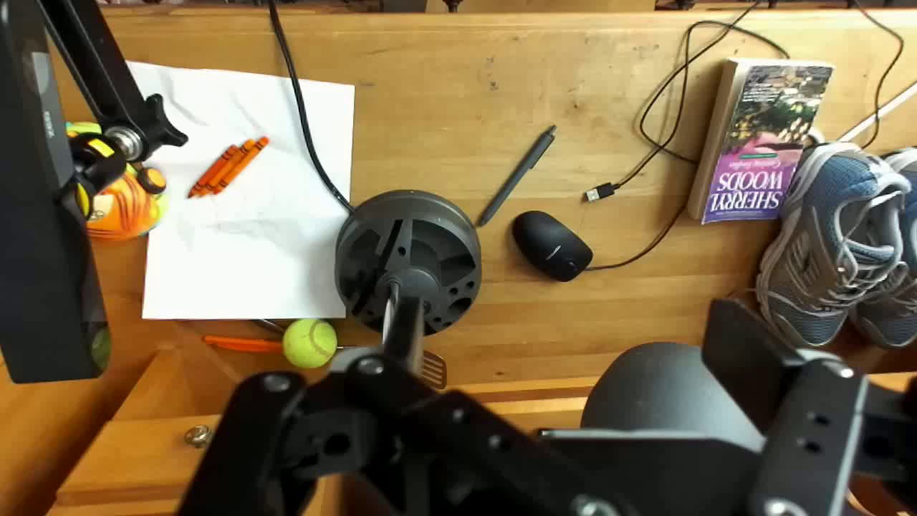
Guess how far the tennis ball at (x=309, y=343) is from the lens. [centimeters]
about 61.1cm
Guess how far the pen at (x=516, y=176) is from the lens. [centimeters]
about 58.9cm
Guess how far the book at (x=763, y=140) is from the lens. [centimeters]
about 55.1cm
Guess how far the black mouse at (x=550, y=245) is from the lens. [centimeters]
about 60.8cm
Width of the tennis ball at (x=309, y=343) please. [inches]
about 2.5in
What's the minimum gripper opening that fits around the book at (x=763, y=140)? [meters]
about 0.102m
